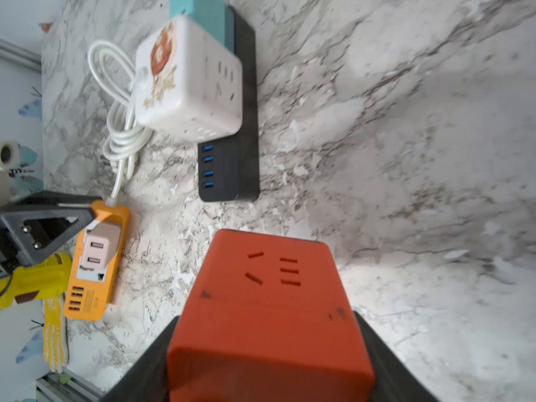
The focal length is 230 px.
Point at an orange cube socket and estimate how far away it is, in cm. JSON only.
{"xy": [268, 341], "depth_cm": 6.6}
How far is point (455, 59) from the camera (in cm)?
13.8
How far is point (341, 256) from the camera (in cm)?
17.2
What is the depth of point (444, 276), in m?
0.14
